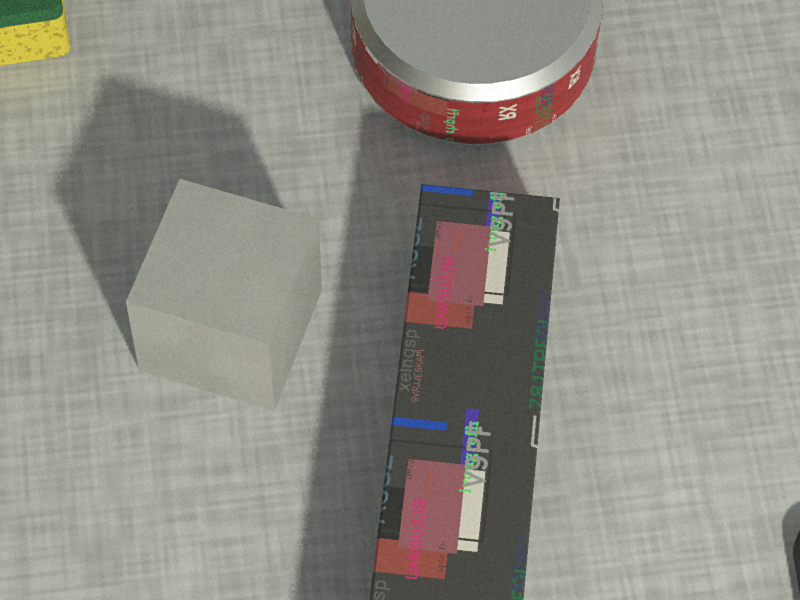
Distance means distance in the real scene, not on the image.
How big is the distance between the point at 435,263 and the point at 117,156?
0.417 ft

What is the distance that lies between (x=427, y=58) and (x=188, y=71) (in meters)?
0.09

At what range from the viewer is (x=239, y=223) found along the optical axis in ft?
2.38

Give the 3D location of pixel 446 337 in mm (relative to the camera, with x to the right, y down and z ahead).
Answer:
(14, 12, 722)

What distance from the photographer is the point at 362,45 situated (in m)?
0.78

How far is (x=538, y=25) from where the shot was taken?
0.78m

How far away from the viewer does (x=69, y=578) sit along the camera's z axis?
28.32 inches

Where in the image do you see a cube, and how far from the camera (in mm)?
(226, 294), 715 mm

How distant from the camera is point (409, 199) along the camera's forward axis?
0.79 m

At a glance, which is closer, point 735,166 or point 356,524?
point 356,524

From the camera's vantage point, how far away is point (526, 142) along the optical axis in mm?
797

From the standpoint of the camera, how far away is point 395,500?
69.5 centimetres

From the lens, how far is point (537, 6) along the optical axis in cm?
78.1

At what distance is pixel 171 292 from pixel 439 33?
0.439 feet

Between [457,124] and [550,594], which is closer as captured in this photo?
[550,594]

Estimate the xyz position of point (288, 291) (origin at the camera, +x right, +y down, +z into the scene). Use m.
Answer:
(-0.034, -0.003, 0.716)

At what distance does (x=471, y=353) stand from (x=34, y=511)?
14.5cm
